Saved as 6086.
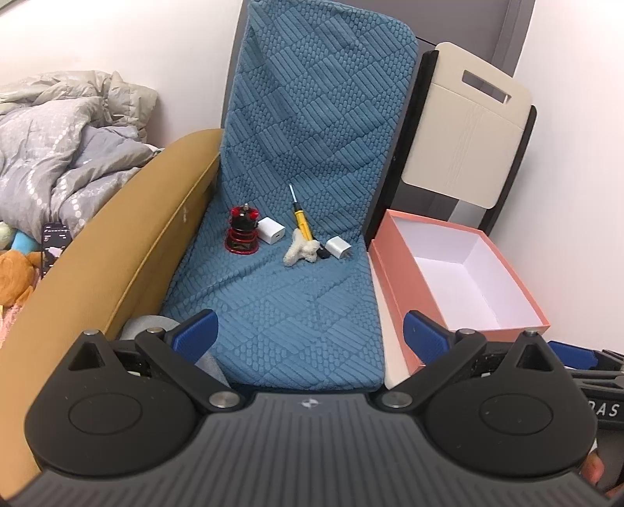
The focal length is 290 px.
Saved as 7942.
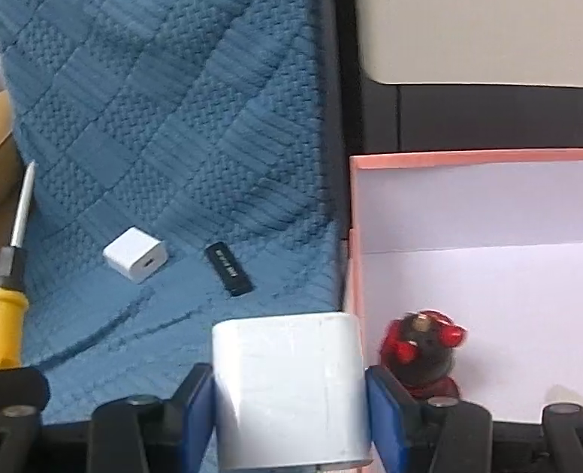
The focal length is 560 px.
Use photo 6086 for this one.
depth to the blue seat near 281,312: 20.2 inches.
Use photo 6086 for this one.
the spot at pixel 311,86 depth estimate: 21.7 inches.
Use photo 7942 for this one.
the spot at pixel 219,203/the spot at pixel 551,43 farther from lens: The spot at pixel 219,203.
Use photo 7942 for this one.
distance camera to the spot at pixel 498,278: 20.0 inches.
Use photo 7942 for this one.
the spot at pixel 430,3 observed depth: 17.5 inches.
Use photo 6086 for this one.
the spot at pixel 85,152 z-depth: 19.8 inches.
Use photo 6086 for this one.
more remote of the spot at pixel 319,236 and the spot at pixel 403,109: The spot at pixel 319,236.
